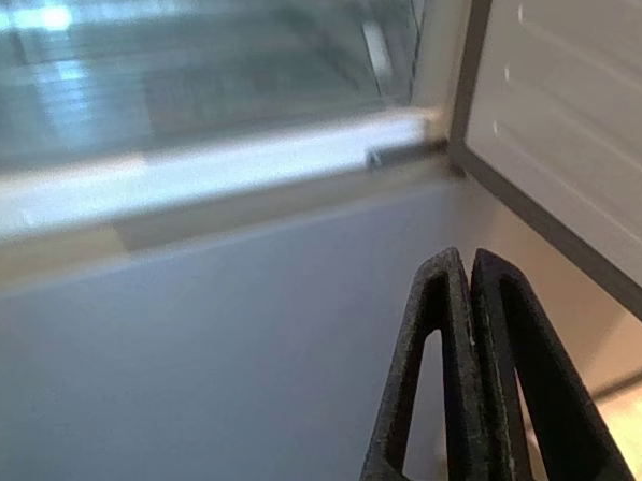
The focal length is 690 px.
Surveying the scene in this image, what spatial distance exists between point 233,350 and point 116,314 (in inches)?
5.41

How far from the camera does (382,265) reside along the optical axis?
2.510 ft

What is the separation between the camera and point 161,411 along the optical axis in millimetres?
740

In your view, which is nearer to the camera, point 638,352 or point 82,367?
point 82,367

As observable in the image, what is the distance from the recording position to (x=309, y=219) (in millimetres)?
686

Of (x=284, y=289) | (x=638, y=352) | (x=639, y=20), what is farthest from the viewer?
(x=638, y=352)

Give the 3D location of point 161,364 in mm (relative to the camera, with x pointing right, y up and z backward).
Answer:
(-157, -123, -703)

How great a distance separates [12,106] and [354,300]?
0.375 metres

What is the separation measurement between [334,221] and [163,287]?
17.4 centimetres

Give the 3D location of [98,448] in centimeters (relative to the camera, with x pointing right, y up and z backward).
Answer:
(-22.9, -21.5, -73.2)

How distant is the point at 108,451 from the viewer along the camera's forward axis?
740mm

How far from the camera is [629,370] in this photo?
141.6 centimetres

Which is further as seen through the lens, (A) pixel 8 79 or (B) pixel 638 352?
(B) pixel 638 352

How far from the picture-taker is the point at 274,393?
80.4cm

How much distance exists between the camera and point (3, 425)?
2.176 ft

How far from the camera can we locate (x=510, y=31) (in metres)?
0.618

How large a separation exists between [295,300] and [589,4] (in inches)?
15.66
